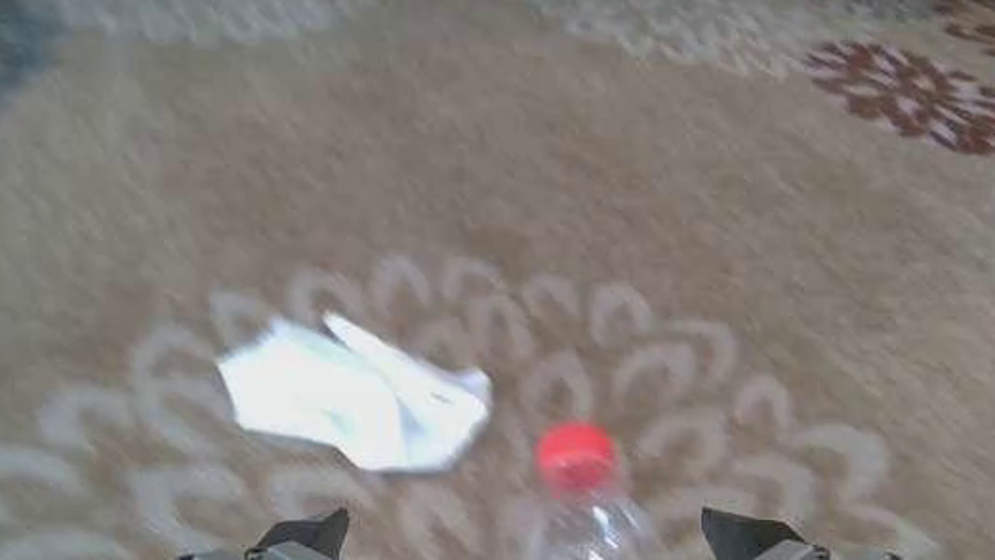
Compute the depth of the red cap in camera coordinates. I need it in millimeters. Return JSON.
Answer: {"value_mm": 308}
Compute the depth of the white crumpled paper scrap in camera coordinates. I need it in millimeters. Return JSON.
Answer: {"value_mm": 334}
What's the biggest dimension of the white crumpled paper scrap in millimeters? Return JSON.
Answer: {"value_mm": 125}
